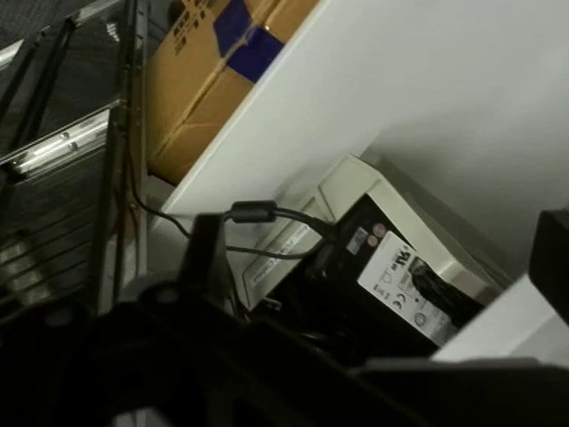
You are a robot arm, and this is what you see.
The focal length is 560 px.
**Report the depth difference of the spot at (x=548, y=69) with respect to the spot at (x=546, y=402). Answer in centimeters. Number only.**
38.7

**The spot at (x=409, y=406) or the spot at (x=509, y=81): which one is nearer the camera?**
spot at (x=409, y=406)

**Give me the range from the camera to the spot at (x=463, y=307). Answer in centimeters. Number only.**
42.6

**Estimate depth: the spot at (x=445, y=241). Answer in centimeters. Number only.**
39.5

**how far is it the spot at (x=548, y=69) to the spot at (x=546, y=402)
Answer in centimeters. Number only.**
45.5

